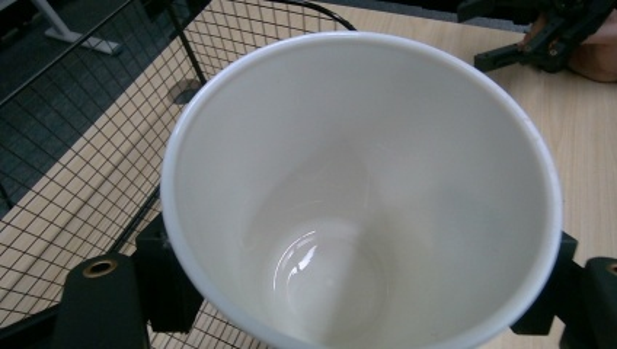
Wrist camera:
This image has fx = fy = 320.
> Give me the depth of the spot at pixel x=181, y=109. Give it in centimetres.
approx. 41.0cm
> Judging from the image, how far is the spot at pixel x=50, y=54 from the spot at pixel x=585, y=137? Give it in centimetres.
approx. 212.8cm
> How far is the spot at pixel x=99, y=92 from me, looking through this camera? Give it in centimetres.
approx. 140.4cm
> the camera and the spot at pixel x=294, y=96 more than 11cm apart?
no
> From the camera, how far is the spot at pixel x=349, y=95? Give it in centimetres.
approx. 7.6cm
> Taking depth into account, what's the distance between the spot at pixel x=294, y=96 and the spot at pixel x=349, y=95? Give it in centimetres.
approx. 1.3cm
